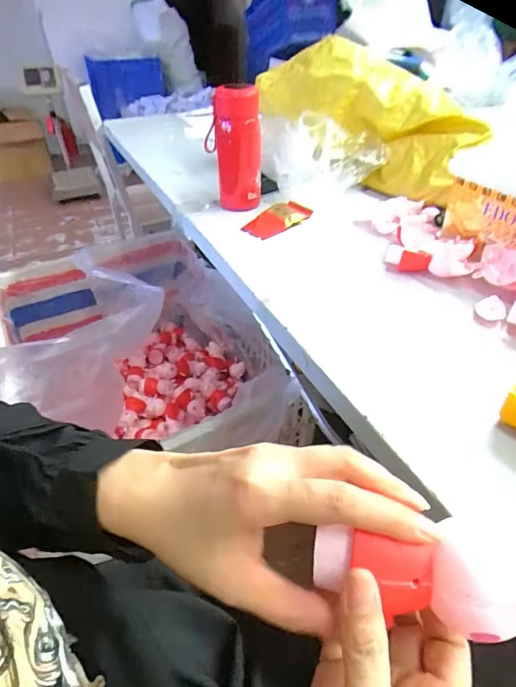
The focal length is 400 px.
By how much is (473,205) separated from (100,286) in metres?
1.064

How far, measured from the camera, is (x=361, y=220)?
65.6cm

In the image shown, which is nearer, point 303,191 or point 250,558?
point 250,558

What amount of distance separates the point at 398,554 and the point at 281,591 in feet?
0.190

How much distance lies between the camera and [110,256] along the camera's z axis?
4.655ft

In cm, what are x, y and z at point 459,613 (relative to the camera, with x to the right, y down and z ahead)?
(8.7, 11.7, 17.4)

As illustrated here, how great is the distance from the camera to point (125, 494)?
23.7 cm

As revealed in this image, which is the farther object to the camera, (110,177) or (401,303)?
(110,177)

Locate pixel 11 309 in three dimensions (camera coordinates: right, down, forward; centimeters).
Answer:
(-75.8, -10.6, 123.7)

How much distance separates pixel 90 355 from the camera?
847mm

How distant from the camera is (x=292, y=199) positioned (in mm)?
685

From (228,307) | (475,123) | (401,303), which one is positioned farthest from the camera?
(228,307)

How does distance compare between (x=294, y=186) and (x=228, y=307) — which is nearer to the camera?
(x=294, y=186)

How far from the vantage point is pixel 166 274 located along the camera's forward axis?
140.9 cm

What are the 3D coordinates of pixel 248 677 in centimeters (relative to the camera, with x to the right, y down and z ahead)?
(-0.8, 27.4, 33.0)

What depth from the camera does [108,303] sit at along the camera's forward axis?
1.314m

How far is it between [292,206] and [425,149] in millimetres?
249

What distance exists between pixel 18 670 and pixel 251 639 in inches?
8.97

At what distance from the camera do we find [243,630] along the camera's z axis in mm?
354

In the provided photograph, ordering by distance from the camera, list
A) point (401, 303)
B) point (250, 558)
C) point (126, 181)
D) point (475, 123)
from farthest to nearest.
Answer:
point (126, 181) → point (475, 123) → point (401, 303) → point (250, 558)

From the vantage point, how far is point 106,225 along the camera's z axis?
2.527m

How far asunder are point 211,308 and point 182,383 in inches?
9.37
